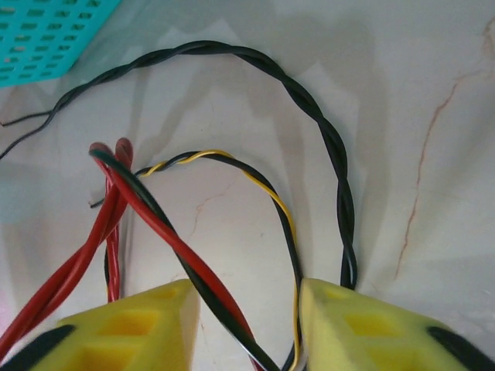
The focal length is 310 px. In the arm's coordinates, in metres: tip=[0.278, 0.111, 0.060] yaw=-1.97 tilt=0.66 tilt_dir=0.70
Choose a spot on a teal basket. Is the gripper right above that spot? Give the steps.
Teal basket: pixel (45, 34)
Spot straight below the gripper: (250, 294)
Offset right in the picture ≈ -0.138 m
Offset up in the picture ≈ 0.099 m
Picture right, in the arm's axes = (cos(yaw), sin(yaw)) = (cos(-1.97), sin(-1.97)) = (-0.389, -0.921)
Picture up, in the arm's axes = (-sin(yaw), cos(yaw)) = (0.921, -0.389)
Move = offset right * picture right + offset up * picture up = -0.138 * (-0.389, -0.921) + 0.099 * (0.921, -0.389) = (0.145, 0.089) m
Goal = tip + move = (0.278, 0.111) + (0.145, 0.089) = (0.423, 0.200) m
Distance to move = sqrt(0.145^2 + 0.089^2) = 0.170 m
Lined up (within 0.02 m)? 0.170 >= 0.02, so no
